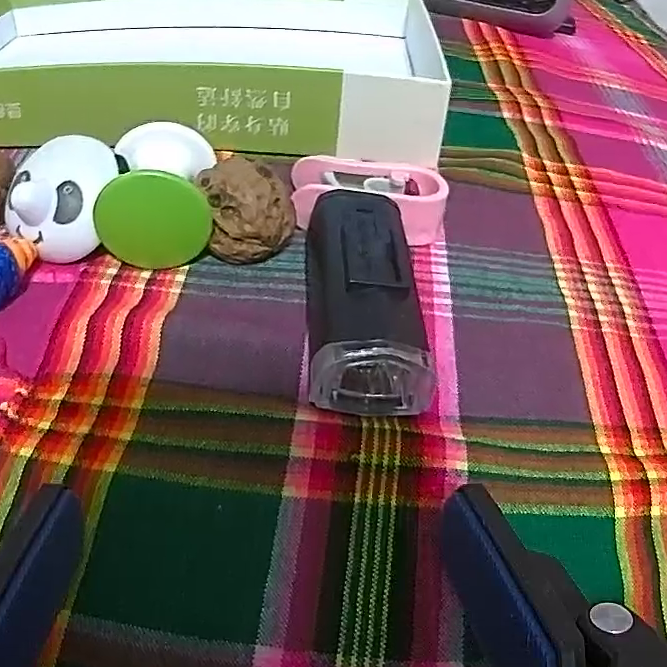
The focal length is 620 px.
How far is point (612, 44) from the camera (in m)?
0.355
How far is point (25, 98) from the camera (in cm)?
21.0
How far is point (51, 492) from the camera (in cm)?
10.0
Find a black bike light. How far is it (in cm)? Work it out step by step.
Location: (363, 313)
Edges: (307, 304), (418, 302)
Apparent span = sqrt((418 - 307)**2 + (304 - 302)**2) = 111 px
True span ~ 2.5 cm
Distance = focal length * true span / apparent span = 620 * 2.5 / 111 = 14.0 cm
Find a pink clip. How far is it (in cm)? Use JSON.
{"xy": [419, 191], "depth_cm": 18.8}
